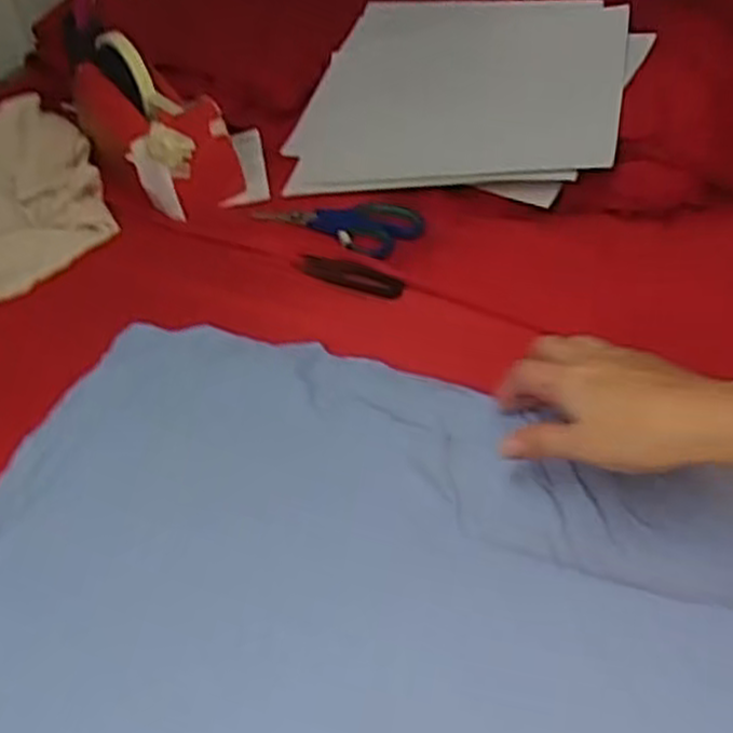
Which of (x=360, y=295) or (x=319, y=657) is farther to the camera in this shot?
(x=360, y=295)

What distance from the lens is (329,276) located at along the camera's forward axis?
0.691 meters

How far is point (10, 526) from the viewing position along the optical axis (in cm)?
51.4

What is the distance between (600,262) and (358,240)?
0.645ft

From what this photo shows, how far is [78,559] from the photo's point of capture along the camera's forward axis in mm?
494

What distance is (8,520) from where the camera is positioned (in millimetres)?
516

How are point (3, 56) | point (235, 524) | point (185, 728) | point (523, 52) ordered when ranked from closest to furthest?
1. point (185, 728)
2. point (235, 524)
3. point (523, 52)
4. point (3, 56)

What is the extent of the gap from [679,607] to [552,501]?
0.092 meters

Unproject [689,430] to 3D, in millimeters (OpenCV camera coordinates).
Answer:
(161, 32, 424)

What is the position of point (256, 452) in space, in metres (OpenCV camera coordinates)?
(-0.071, 0.056, 0.550)

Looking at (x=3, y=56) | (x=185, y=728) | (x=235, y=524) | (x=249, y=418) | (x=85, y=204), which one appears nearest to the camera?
(x=185, y=728)

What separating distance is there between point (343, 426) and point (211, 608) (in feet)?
0.484

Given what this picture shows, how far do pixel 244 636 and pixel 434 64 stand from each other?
26.92 inches

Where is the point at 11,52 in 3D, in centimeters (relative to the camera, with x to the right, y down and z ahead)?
(-46.6, -41.2, 113.3)

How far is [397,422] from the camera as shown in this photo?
55.6 cm

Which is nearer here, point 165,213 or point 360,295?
point 360,295

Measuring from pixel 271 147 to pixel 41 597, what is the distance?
1.747ft

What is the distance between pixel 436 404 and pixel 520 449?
85 millimetres

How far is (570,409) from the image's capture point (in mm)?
467

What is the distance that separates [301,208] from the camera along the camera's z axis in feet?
2.502

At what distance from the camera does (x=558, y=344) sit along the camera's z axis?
0.505 meters

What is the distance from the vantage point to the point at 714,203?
27.58 inches
